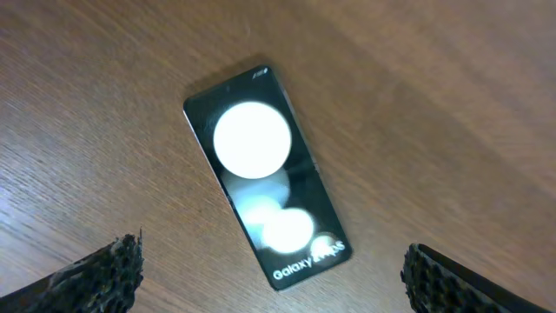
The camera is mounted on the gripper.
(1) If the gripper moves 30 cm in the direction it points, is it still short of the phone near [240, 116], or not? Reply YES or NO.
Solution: NO
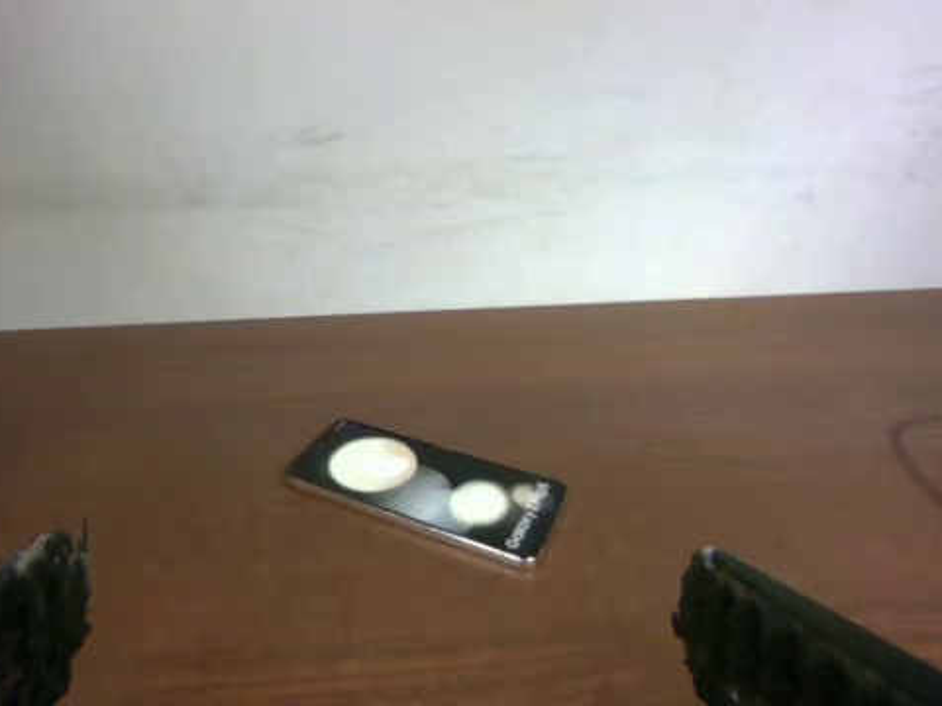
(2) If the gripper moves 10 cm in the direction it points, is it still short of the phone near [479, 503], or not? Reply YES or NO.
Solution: YES
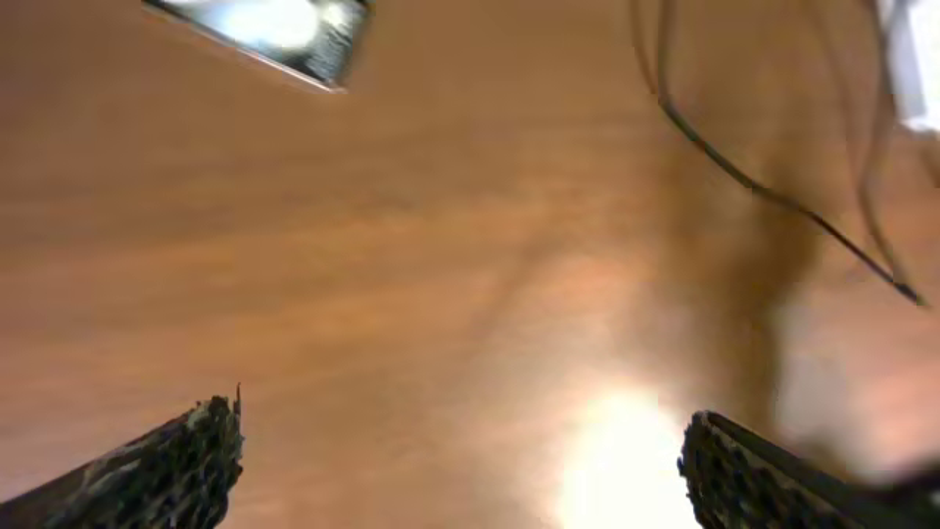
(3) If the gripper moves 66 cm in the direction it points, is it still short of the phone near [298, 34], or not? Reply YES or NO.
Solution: NO
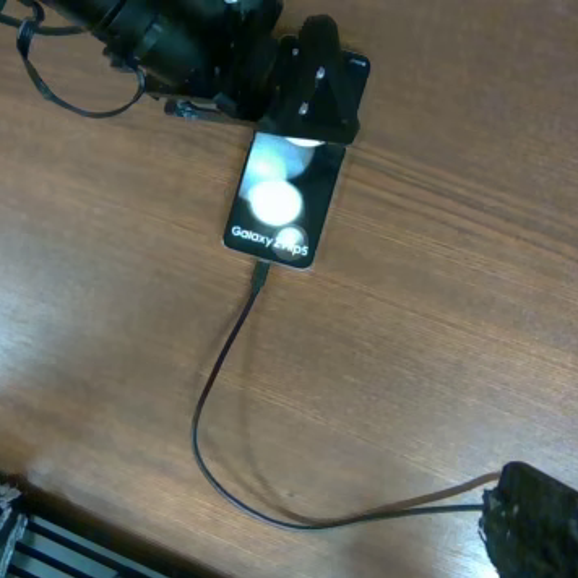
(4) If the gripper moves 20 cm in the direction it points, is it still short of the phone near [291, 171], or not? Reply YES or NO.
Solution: YES
